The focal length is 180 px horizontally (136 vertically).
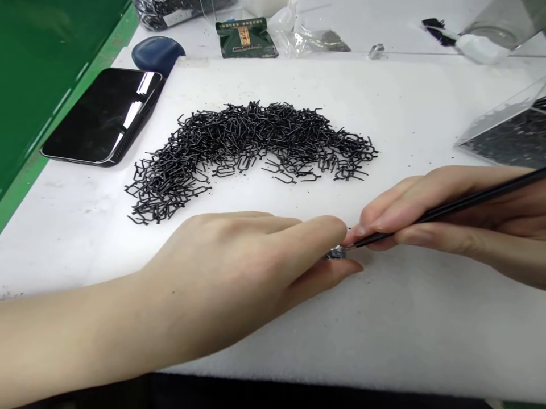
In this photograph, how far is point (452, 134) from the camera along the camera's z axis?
0.182 meters

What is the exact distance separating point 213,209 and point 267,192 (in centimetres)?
4.8

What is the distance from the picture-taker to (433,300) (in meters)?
0.127

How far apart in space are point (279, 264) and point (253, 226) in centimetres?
2.6

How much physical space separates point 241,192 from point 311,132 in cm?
9.7

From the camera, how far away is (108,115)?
0.184 meters

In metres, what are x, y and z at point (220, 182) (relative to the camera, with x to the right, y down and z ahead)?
(-0.045, -0.024, 0.151)

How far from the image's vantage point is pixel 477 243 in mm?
89

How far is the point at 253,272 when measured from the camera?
2.40 inches

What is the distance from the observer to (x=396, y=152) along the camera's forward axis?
172 millimetres

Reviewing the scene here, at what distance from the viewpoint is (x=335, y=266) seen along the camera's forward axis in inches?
4.48

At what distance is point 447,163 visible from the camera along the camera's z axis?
0.170 m

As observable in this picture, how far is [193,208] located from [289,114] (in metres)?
0.141

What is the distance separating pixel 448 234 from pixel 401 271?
0.203 ft

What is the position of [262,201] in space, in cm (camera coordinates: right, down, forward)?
(-0.9, -0.3, 14.7)

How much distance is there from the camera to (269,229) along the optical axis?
0.265 ft

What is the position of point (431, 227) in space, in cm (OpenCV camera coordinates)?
(7.6, 1.5, 9.2)

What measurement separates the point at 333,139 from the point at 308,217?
99 mm
